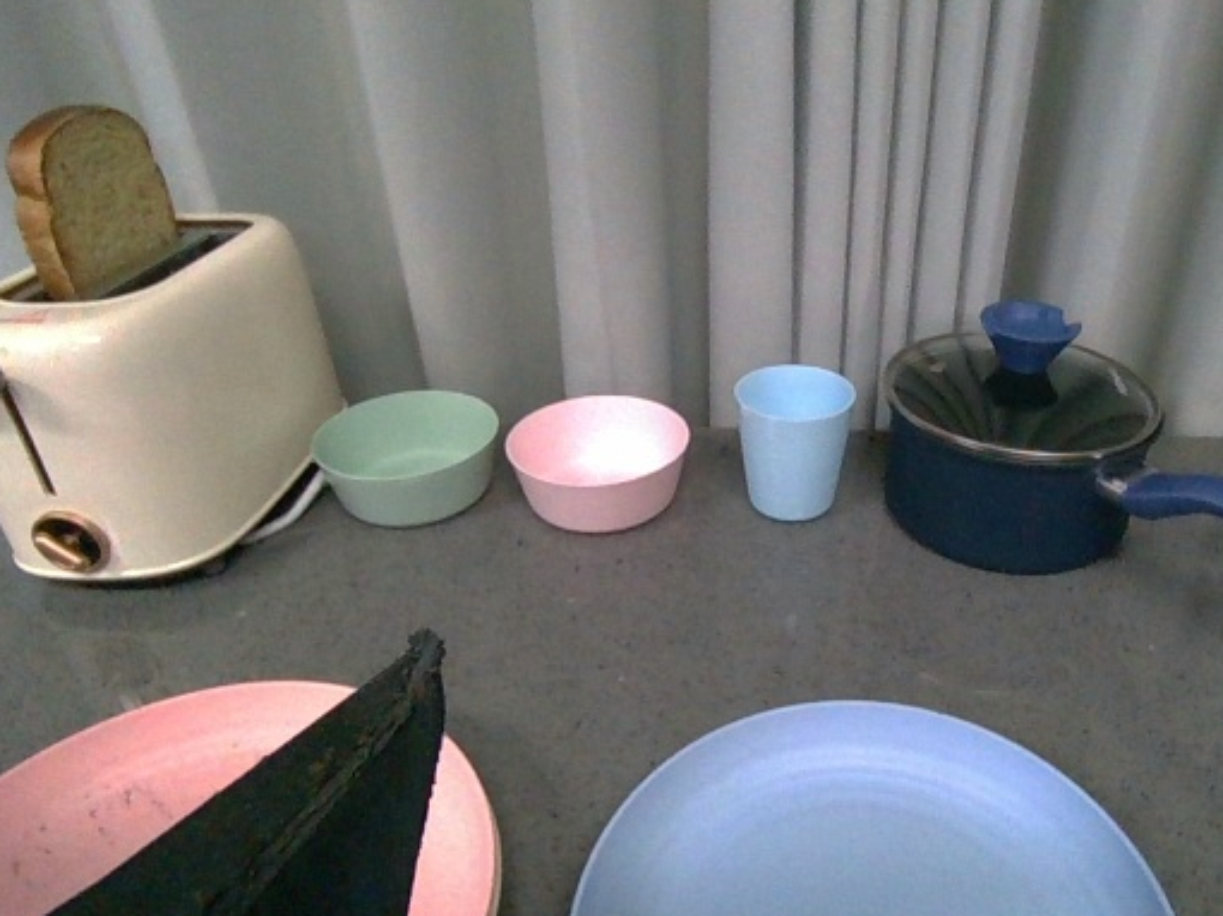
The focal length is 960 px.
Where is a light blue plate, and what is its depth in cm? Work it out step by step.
Pixel: (876, 888)
Edge pixels: (586, 864), (1147, 864)
Apparent size = 1147 - 586 = 561 px
Actual size ~ 21.7 cm
Depth = focal length * actual size / apparent size = 960 * 21.7 / 561 = 37.1 cm
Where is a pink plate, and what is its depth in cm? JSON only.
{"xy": [130, 799], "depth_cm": 40.0}
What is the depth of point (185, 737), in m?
0.420
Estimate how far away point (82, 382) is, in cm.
47.5
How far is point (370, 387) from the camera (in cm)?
74.5
